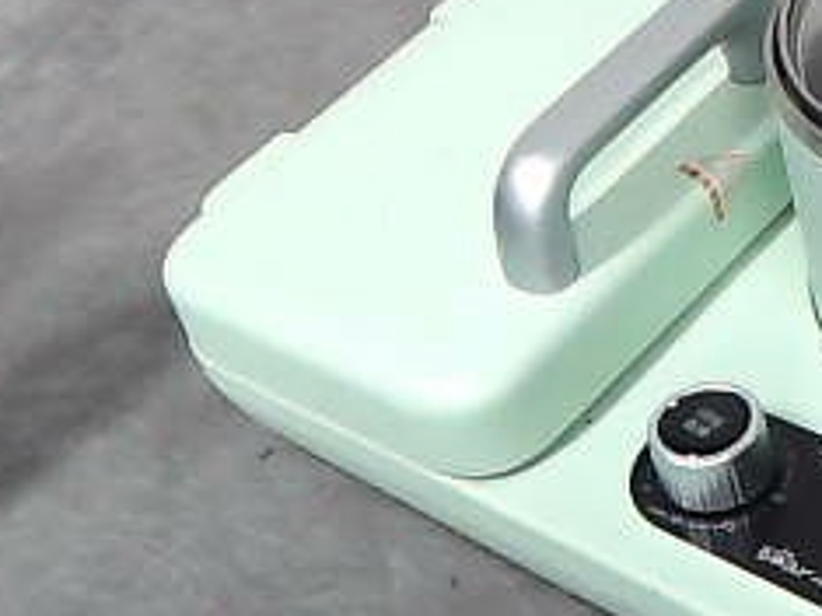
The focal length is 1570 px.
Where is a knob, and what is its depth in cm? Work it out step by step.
Location: (715, 460)
Endpoints: (691, 388), (731, 508)
Size in pixels = sqrt((731 - 691)**2 + (508 - 388)**2) = 126 px
Real size ~ 3.7 cm
Depth = focal length * real size / size in pixels = 1570 * 3.7 / 126 = 46.1 cm
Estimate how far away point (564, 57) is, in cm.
53.5
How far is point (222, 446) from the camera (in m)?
0.592
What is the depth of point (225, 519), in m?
0.565
